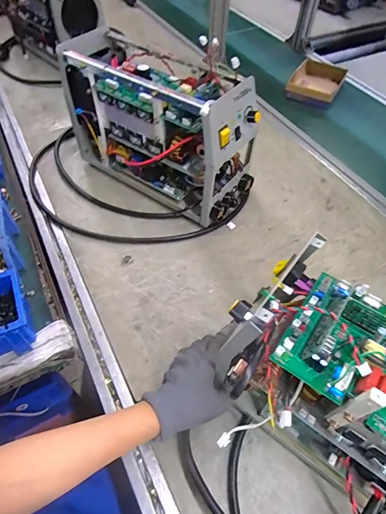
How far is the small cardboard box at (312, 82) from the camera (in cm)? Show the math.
Opposite edges: (291, 75), (339, 90)
Physical size ≈ 14.9 cm
Apparent size = √((339 - 291)² + (90 - 75)²) = 50 px
Focal length ≈ 330 px
Depth = focal length · physical size / apparent size = 330 · 14.9 / 50 = 98.3 cm
